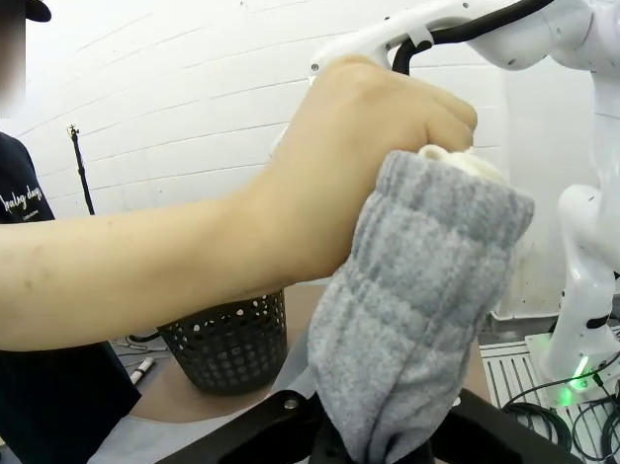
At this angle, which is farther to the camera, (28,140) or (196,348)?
(28,140)

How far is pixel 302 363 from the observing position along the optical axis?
2.002 ft

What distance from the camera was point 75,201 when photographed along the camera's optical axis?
2267 mm

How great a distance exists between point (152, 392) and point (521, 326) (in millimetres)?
1962

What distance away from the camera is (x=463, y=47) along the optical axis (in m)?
1.441

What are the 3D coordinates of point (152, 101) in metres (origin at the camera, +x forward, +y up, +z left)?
(1.870, 0.773, 0.924)

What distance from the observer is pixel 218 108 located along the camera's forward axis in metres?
1.809

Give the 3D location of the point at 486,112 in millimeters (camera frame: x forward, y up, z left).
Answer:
(1523, 585, -852)

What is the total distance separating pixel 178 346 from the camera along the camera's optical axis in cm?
49.8

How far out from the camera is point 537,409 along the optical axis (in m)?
0.519

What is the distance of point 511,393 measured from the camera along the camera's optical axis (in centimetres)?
58.9

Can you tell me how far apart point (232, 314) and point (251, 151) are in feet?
4.893

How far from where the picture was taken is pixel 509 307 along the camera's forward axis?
6.027ft

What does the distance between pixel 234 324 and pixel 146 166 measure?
1.849m

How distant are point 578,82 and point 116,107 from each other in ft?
8.682

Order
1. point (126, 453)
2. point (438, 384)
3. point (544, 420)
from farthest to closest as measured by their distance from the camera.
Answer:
point (544, 420) → point (126, 453) → point (438, 384)

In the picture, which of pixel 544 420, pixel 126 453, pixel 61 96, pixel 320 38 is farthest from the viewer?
pixel 61 96

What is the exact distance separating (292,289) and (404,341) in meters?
0.800

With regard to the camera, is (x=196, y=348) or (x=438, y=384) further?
(x=196, y=348)

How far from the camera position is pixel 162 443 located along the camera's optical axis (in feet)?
1.474

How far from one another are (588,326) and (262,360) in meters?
0.617

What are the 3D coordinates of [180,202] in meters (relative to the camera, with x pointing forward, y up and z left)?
(2.030, 0.175, 0.770)

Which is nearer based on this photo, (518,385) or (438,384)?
(438,384)
